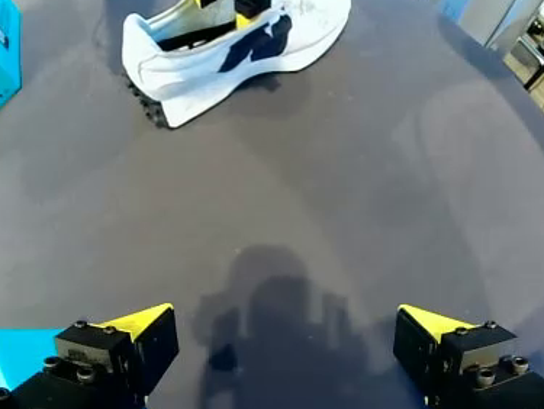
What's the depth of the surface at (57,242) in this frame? About 11.0 in.
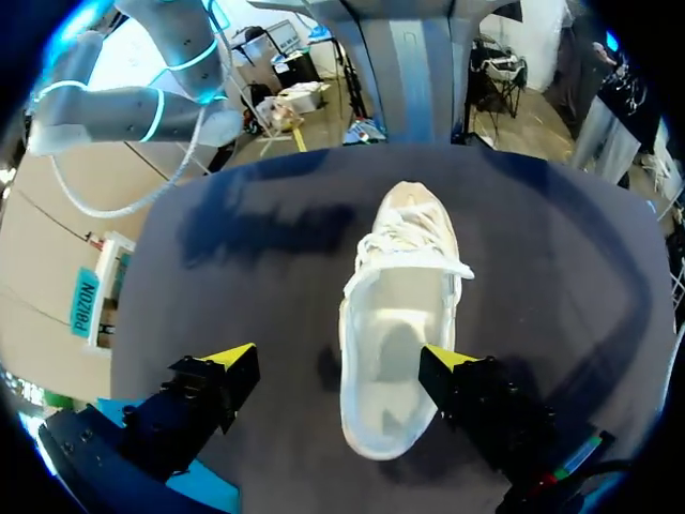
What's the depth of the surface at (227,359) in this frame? About 3.1 in.
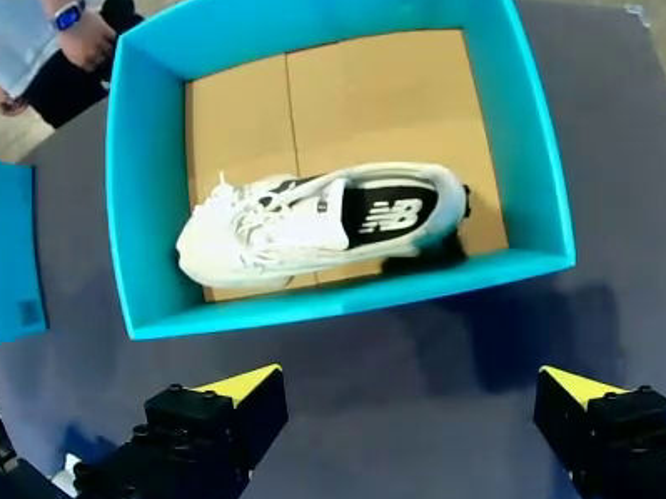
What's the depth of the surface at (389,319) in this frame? About 14.5 in.
